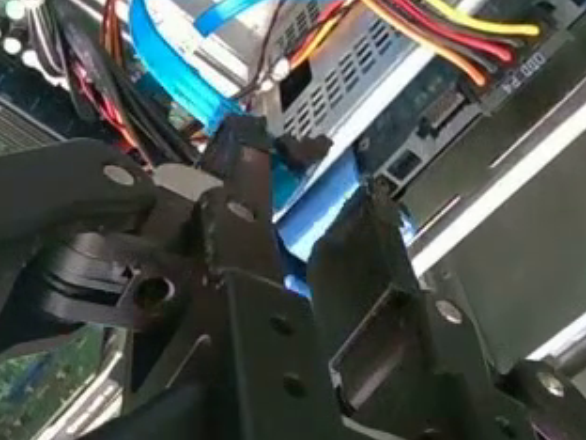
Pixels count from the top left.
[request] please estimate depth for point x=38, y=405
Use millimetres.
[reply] 346
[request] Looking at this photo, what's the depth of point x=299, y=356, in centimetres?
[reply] 8.5
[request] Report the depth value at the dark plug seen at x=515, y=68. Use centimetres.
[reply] 16.6
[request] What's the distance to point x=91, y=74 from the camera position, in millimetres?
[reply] 255
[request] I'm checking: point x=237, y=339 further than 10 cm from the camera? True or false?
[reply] false
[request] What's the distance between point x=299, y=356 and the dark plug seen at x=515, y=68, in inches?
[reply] 4.2
